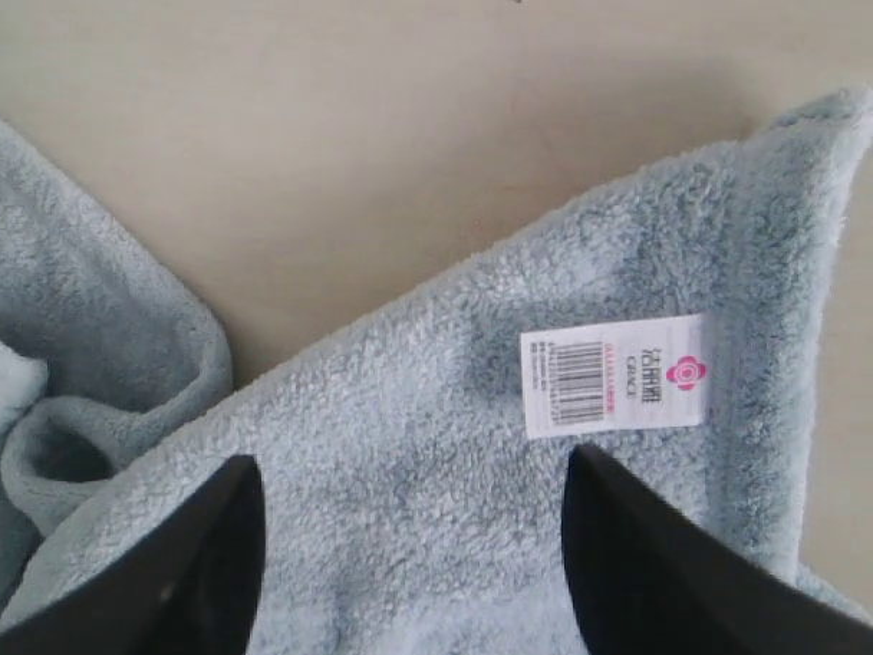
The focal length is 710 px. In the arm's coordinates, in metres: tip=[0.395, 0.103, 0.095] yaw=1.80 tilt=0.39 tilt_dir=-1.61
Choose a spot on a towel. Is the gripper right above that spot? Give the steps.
Towel: pixel (86, 354)
Spot straight below the gripper: (536, 349)
Gap right in the picture ~ -0.161 m
Gap up in the picture ~ -0.020 m
Picture right, in the arm's axes = (cos(yaw), sin(yaw)) = (cos(1.80), sin(1.80)) = (-0.227, 0.974)
Picture up, in the arm's axes = (-sin(yaw), cos(yaw)) = (-0.974, -0.227)
Move = gap right * picture right + gap up * picture up = -0.161 * (-0.227, 0.974) + (-0.020) * (-0.974, -0.227) = (0.056, -0.152) m
Target = tip + move = (0.395, 0.103) + (0.056, -0.152) = (0.451, -0.049) m
Length of the move = sqrt(0.056**2 + (-0.152)**2) = 0.162 m
Lined up (within 0.02 m)? 0.162 >= 0.02, so no
